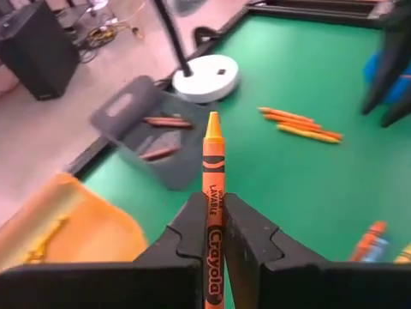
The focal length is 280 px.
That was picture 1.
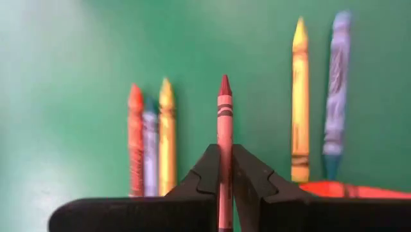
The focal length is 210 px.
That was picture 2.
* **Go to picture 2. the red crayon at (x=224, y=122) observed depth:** 10.7 centimeters
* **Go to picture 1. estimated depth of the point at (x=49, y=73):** 216.6 centimeters
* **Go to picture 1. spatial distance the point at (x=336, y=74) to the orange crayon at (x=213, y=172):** 49.5 centimeters
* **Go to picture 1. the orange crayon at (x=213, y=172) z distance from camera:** 10.2 centimeters
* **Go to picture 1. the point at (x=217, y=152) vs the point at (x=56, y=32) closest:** the point at (x=217, y=152)
